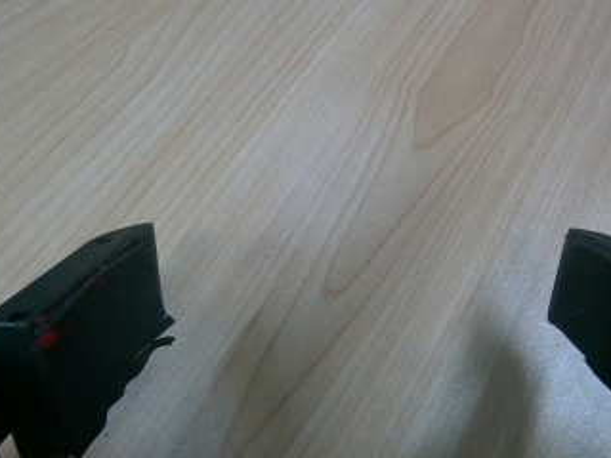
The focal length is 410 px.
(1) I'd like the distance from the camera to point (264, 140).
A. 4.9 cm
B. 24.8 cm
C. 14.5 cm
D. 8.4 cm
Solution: C
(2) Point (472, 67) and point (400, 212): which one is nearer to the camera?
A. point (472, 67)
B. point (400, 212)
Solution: B
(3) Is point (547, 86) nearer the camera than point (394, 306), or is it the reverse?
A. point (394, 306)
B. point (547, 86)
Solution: A
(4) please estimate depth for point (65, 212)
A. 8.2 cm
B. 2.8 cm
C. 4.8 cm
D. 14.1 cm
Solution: D
